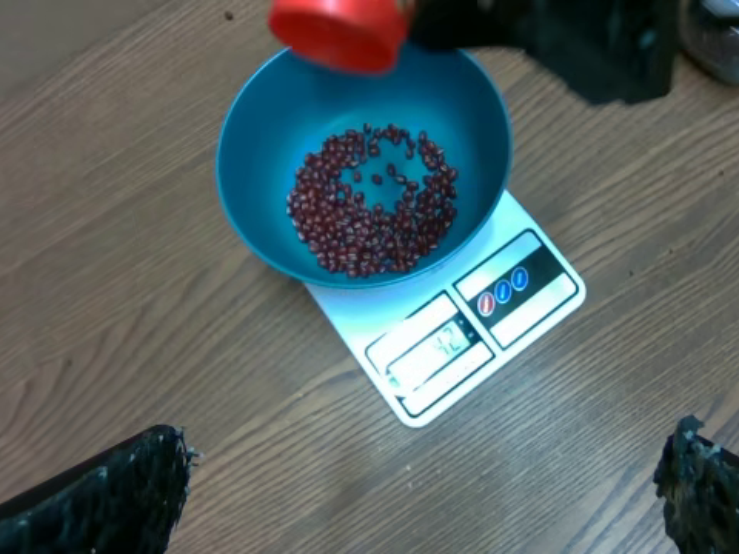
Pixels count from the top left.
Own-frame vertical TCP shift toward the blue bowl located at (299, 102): up
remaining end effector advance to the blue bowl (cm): 27.4
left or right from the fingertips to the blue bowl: left
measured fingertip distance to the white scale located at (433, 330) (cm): 23.7
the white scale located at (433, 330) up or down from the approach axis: down
